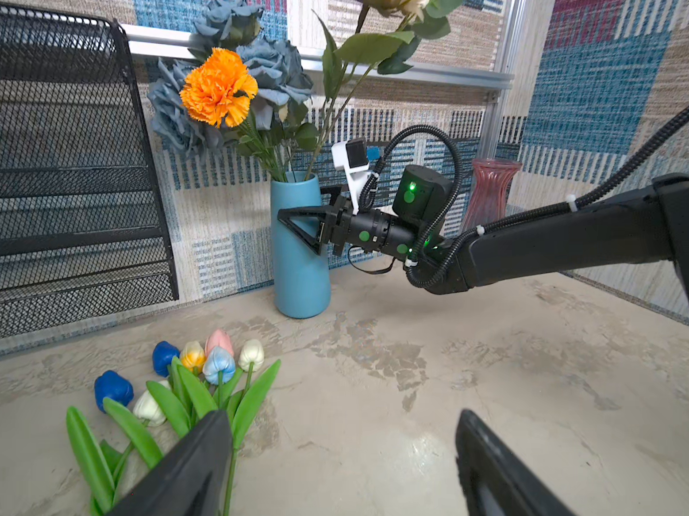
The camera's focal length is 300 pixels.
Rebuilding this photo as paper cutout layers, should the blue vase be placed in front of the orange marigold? No.
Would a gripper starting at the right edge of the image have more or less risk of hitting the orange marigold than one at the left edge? Less.
